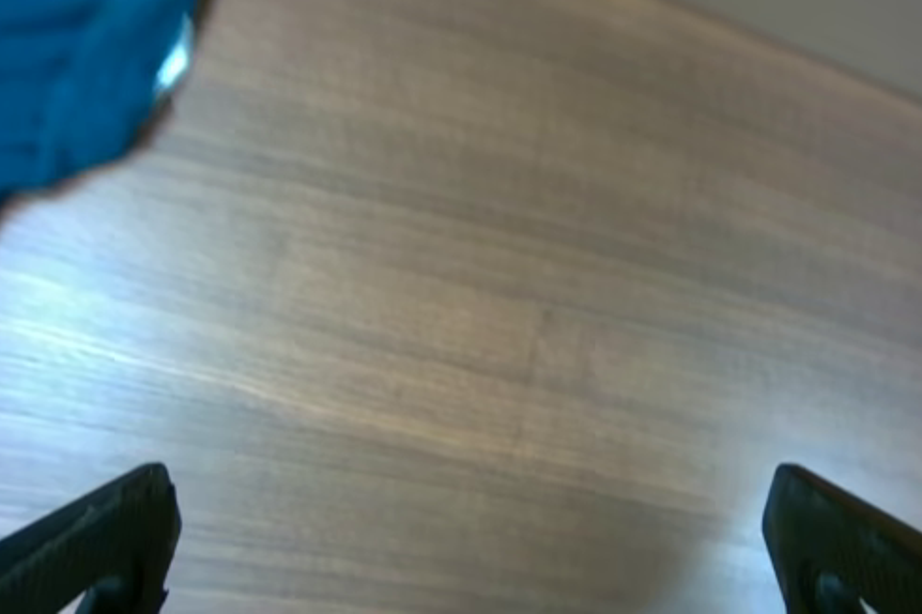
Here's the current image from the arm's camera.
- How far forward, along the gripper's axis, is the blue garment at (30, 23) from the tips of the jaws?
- 27.5 cm.
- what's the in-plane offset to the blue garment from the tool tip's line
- Left by 23.6 cm, up by 5.2 cm.
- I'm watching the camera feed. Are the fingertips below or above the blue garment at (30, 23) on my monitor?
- Below.
